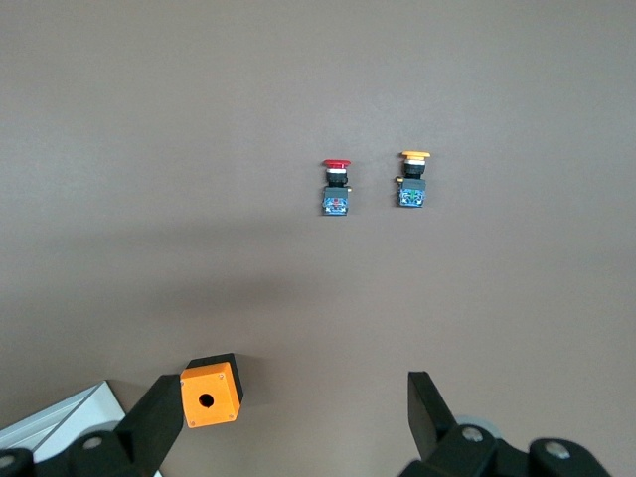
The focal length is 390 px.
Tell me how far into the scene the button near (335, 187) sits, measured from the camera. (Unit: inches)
About 21.2in.
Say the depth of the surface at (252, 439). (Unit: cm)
About 62.7cm.
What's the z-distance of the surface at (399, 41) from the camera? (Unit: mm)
About 531mm.
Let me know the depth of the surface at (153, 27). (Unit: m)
About 0.528m.
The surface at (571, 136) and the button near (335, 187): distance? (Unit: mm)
About 352mm.
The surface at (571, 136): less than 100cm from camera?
Yes.
